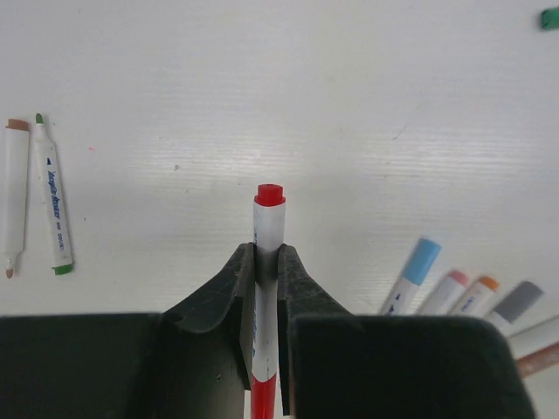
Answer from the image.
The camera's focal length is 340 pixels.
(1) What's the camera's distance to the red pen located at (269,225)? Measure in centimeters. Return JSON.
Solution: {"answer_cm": 13.7}
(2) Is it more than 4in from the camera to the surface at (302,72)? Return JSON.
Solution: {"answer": true}
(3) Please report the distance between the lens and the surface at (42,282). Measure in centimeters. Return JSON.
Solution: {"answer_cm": 24.7}
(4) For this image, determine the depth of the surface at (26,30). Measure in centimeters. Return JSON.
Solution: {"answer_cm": 23.1}
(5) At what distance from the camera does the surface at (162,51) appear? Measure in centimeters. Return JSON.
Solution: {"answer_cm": 22.8}
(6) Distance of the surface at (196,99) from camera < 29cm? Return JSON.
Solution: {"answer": true}
